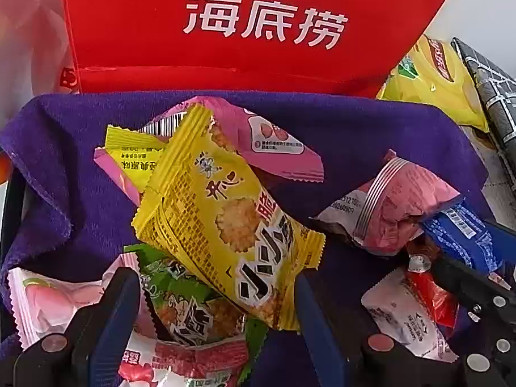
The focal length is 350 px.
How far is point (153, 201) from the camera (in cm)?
14.4
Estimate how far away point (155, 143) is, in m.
0.15
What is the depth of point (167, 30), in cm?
18.1
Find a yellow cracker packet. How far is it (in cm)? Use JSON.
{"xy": [205, 211], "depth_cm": 12.7}
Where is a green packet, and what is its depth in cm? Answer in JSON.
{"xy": [193, 313], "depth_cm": 13.7}
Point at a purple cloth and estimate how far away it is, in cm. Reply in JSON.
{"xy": [76, 226], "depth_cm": 19.1}
